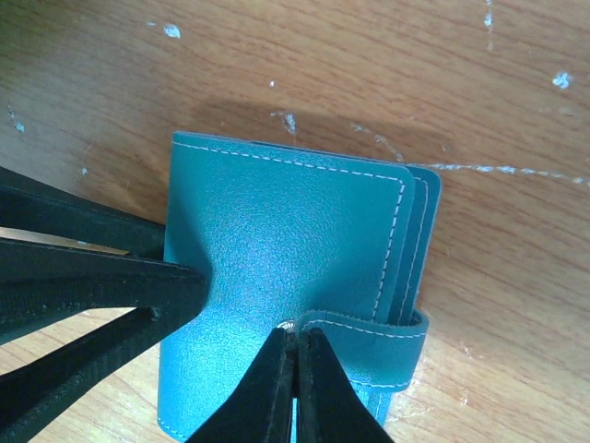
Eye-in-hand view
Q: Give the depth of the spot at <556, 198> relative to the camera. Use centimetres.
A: ~9.9 centimetres
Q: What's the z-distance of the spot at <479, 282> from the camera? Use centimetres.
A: ~10.8 centimetres
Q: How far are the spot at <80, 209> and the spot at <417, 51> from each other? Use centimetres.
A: ~10.6 centimetres
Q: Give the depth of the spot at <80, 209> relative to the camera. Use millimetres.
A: ~104 millimetres
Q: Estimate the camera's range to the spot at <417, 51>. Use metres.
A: ~0.100 metres
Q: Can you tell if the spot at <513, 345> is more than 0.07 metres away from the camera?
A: Yes
